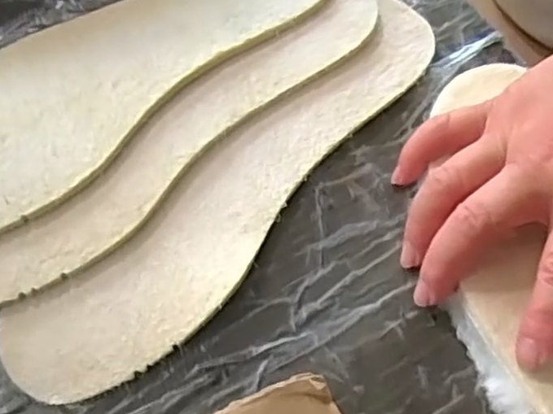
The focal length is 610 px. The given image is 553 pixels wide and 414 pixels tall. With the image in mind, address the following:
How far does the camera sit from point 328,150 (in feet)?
1.03

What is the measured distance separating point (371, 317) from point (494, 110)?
0.371 ft

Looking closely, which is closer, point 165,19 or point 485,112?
point 485,112

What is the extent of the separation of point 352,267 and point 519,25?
4.031ft

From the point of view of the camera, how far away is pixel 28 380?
26.0 cm

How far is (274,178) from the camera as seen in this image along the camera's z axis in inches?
12.03

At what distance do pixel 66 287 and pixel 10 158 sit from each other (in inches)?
2.72

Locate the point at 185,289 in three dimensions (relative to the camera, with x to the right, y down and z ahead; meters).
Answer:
(-0.042, 0.038, 0.279)

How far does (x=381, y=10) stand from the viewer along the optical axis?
13.76 inches

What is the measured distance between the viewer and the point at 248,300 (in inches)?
11.53

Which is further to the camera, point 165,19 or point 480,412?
point 165,19

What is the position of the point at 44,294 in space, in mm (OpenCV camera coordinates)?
(-107, 40, 273)

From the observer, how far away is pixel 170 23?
0.33 metres

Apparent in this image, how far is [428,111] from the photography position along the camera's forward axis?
1.091ft

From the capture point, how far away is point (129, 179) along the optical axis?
0.959ft

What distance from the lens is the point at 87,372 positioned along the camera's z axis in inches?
10.38

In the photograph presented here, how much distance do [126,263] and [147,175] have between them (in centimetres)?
4.5

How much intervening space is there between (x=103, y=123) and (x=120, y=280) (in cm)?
7.9

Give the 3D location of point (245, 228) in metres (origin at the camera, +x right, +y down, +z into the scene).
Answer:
(-0.015, 0.010, 0.295)

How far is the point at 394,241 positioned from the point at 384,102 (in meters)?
0.07
